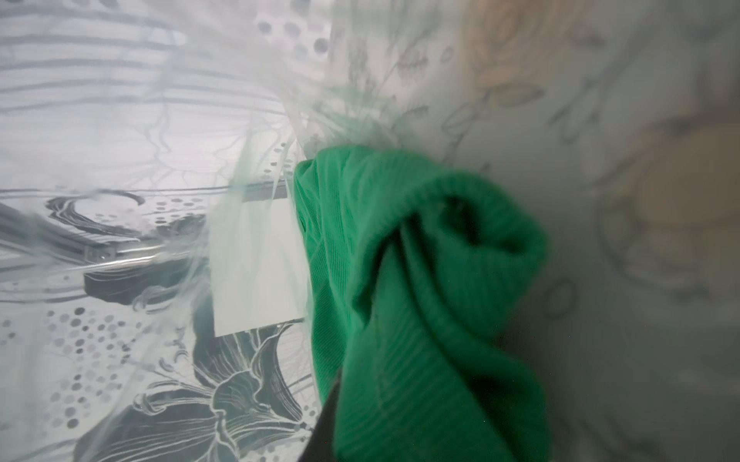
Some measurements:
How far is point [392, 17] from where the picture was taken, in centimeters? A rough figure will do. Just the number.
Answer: 9
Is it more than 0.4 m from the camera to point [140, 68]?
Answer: no
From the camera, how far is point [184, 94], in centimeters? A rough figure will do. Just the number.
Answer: 24
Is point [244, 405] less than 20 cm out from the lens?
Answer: no
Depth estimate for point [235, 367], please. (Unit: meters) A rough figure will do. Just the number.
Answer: 0.54
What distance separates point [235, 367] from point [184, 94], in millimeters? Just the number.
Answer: 497
